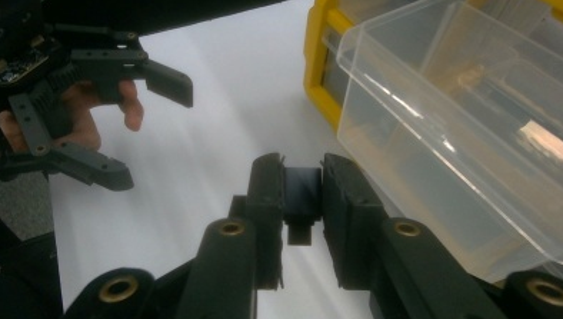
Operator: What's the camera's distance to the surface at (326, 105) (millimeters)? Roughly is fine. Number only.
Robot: 358
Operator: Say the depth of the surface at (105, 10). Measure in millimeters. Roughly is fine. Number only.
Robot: 943
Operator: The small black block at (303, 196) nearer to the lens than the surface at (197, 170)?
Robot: Yes
